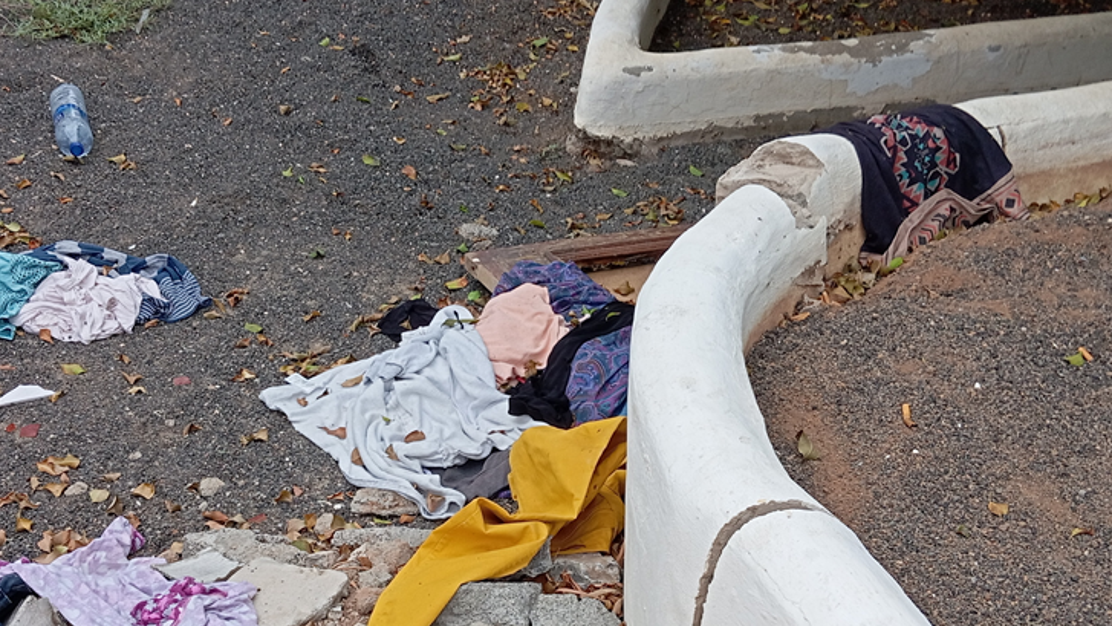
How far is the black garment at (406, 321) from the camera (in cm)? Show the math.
Edges: (381, 331), (431, 304)
Real size ~ 25.9 cm
Size in the image = sqrt((431 - 381)**2 + (331 - 304)**2) = 57 px
Focal length ~ 1220 px
Depth = focal length * real size / size in the image = 1220 * 25.9 / 57 = 554.4 cm
